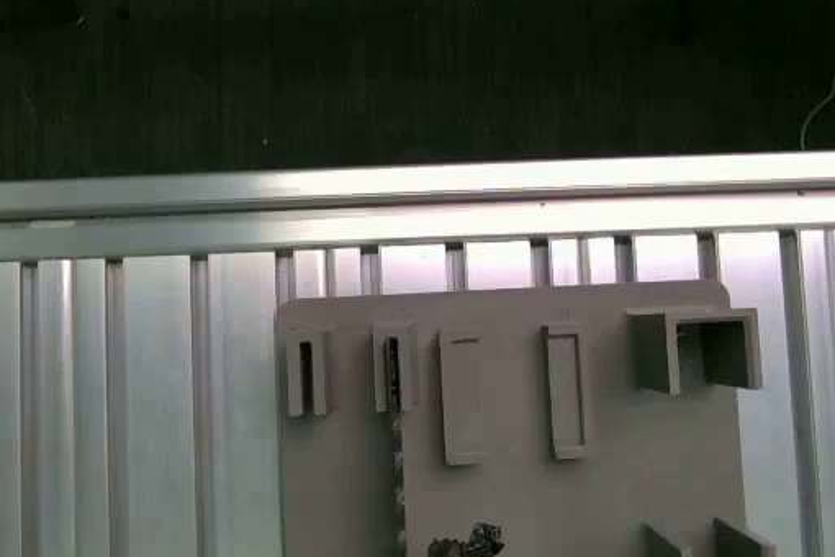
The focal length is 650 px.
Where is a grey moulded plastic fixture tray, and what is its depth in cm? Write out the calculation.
Location: (539, 430)
Opposite edges: (281, 485), (741, 463)
Apparent size = √((741 − 281)² + (485 − 463)²) = 461 px
Actual size ≈ 20.5 cm
Distance = focal length × actual size ÷ apparent size = 650 × 20.5 ÷ 461 = 28.9 cm
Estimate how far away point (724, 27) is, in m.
1.203
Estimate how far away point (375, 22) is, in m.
1.162
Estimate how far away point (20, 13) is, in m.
1.149
